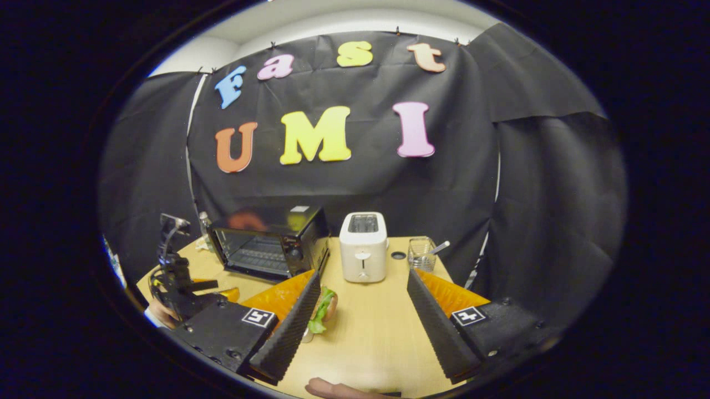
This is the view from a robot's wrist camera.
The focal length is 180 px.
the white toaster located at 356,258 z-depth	43.8 cm.
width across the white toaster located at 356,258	11.9 cm.
